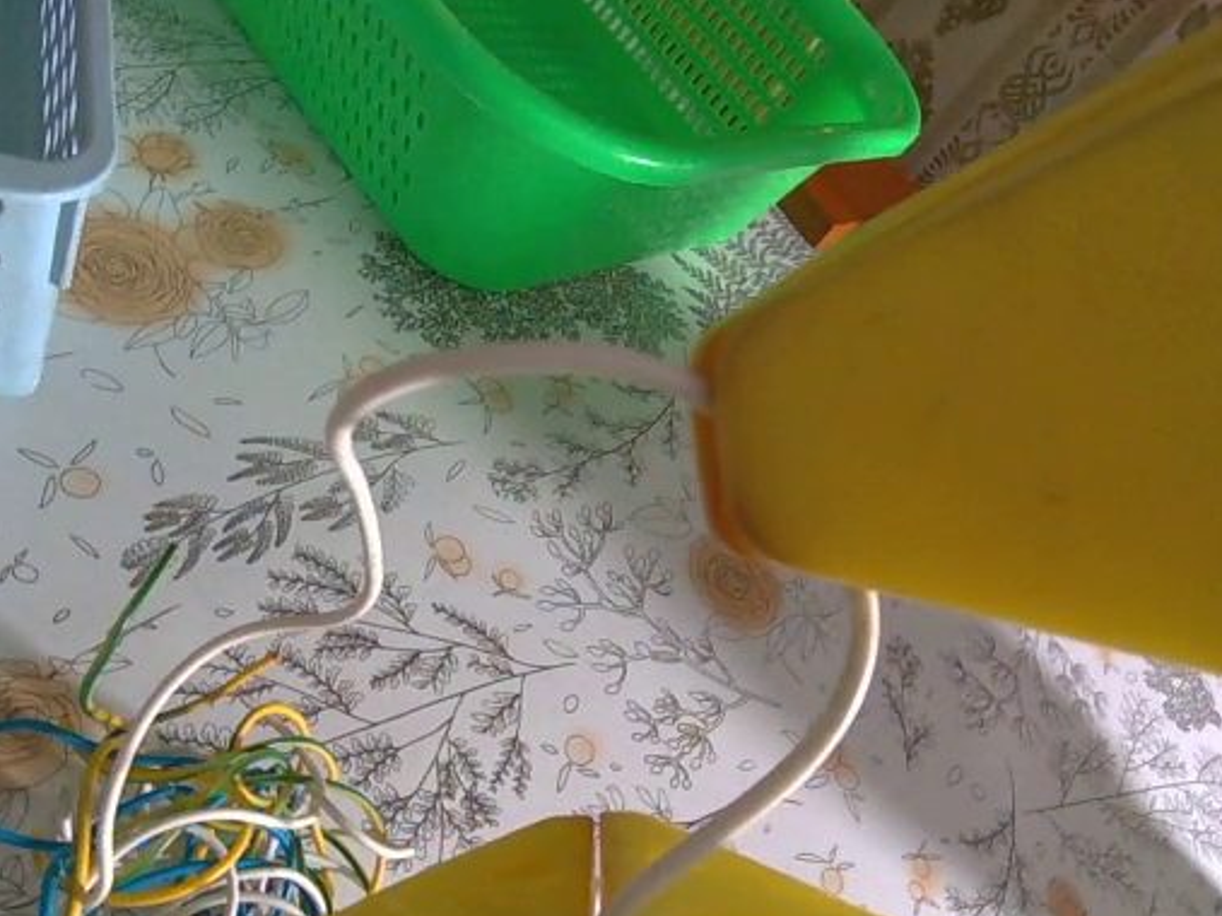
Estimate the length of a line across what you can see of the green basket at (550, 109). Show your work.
Actual size ≈ 24.4 cm
Opposite edges: (309, 115), (917, 115)
Size in pixels = 917 - 309 = 608 px
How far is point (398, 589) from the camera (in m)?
0.263
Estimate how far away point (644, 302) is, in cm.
39.7
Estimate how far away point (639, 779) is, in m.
0.268
